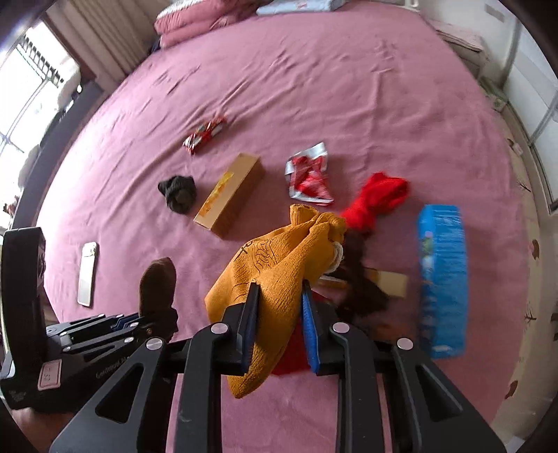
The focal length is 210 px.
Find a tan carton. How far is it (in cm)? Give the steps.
Location: (230, 194)
Edge pixels: (216, 183), (245, 201)
Apparent size = sqrt((245 - 216)**2 + (201 - 183)**2) = 34 px
Real size ~ 4.7 cm
Depth = focal length * real size / apparent size = 210 * 4.7 / 34 = 29.0 cm
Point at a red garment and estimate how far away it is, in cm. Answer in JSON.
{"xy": [379, 198], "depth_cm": 23.0}
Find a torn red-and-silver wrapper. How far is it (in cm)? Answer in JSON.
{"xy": [309, 174], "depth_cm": 27.4}
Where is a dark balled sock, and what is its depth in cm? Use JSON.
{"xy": [178, 192], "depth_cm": 30.0}
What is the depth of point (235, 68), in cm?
47.5
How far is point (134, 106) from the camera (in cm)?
59.5
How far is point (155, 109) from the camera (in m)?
0.507
